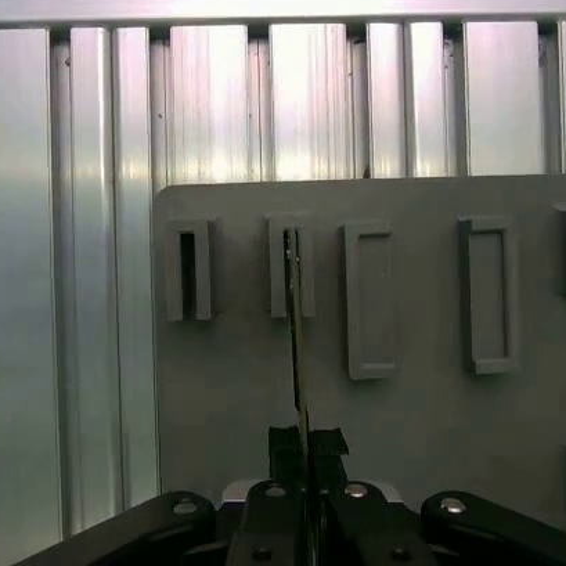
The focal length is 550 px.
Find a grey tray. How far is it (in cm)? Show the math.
Pixel: (424, 454)
Opposite edges: (411, 180), (419, 503)
Apparent size = √((419 - 411)² + (503 - 180)²) = 323 px
Actual size ≈ 12.6 cm
Depth = focal length × actual size / apparent size = 550 × 12.6 / 323 = 21.5 cm
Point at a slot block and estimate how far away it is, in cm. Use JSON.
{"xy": [276, 277], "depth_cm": 20.8}
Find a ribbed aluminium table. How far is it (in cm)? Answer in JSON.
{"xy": [10, 318], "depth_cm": 21.8}
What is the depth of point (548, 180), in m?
0.217
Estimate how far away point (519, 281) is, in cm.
21.5
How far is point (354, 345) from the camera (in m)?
0.203
